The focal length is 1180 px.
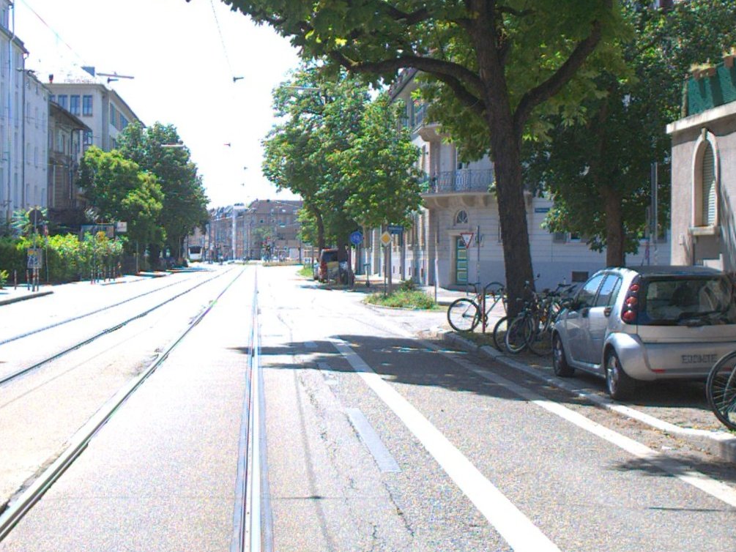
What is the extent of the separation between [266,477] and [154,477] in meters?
0.75

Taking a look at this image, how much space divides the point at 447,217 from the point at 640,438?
48.8 m

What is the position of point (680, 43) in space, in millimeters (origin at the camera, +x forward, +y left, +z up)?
(34022, -8804, 6267)

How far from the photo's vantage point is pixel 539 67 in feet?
87.0

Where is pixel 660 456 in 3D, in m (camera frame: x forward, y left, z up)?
(9.47, -2.28, -1.35)

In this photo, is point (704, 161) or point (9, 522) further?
point (704, 161)

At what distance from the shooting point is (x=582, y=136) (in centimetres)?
3638

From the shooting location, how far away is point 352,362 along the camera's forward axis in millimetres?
16783

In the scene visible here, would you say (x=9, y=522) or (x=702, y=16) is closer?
(x=9, y=522)

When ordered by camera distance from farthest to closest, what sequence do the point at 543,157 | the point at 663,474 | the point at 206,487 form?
1. the point at 543,157
2. the point at 663,474
3. the point at 206,487

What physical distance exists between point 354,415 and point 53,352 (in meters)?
8.03

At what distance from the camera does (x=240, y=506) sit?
710 centimetres

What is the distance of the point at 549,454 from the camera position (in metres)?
9.21

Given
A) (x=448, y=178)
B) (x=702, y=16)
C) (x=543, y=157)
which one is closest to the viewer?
(x=702, y=16)

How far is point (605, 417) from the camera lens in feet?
38.4

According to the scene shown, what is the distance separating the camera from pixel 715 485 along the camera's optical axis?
826cm

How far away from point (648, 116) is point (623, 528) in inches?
1242

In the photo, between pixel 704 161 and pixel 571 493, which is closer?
pixel 571 493

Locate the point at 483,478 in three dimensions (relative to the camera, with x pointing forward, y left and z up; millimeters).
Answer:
(8168, -783, -1315)

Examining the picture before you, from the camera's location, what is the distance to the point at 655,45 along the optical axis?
36128 mm

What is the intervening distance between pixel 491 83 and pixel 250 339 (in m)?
6.18

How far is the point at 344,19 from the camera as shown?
21434 mm

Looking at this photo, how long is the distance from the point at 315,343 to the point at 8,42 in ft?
212
